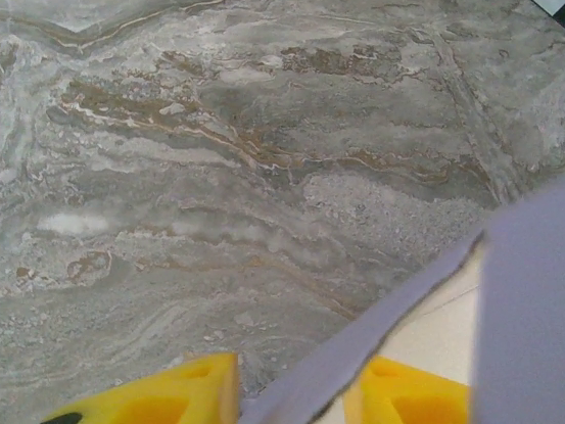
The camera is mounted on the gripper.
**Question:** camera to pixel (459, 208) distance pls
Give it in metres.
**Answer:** 0.300 m

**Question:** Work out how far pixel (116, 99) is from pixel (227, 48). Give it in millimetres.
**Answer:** 95 mm

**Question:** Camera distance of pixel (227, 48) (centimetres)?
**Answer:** 30.3 cm

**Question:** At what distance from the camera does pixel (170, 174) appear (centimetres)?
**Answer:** 24.1 cm

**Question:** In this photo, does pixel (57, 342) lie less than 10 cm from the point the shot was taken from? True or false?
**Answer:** false

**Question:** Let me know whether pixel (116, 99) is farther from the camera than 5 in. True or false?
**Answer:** true

